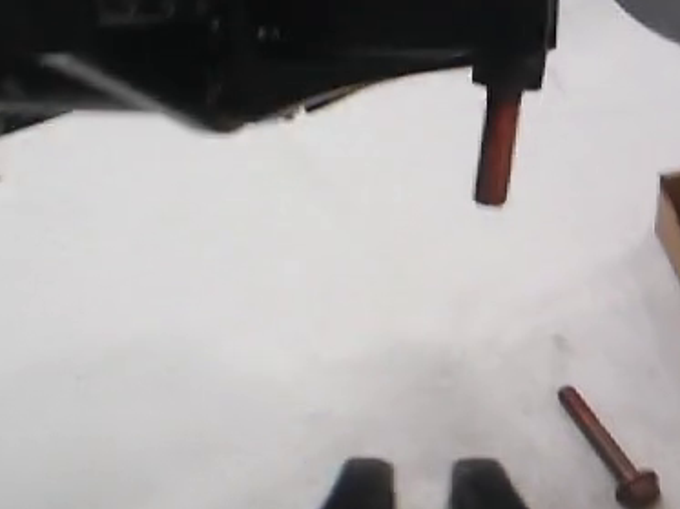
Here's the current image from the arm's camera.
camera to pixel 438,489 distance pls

39.8 cm

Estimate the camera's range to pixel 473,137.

61.0 cm

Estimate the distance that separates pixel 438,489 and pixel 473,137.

28.7 cm

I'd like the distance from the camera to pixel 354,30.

20.1 cm

